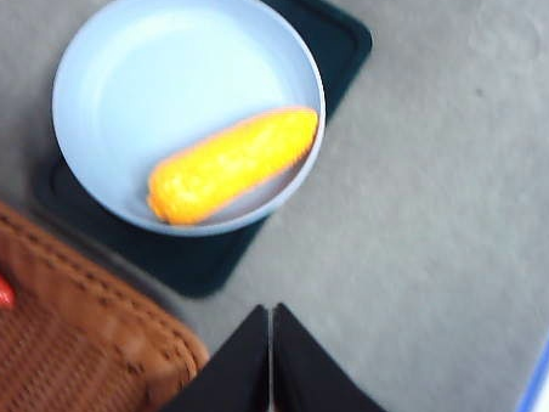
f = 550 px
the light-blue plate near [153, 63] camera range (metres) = 0.46
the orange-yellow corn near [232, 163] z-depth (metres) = 0.39
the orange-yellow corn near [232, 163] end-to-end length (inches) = 6
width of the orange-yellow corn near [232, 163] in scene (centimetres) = 5
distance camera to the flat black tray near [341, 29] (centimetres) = 48
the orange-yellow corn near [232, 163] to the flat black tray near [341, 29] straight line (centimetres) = 17
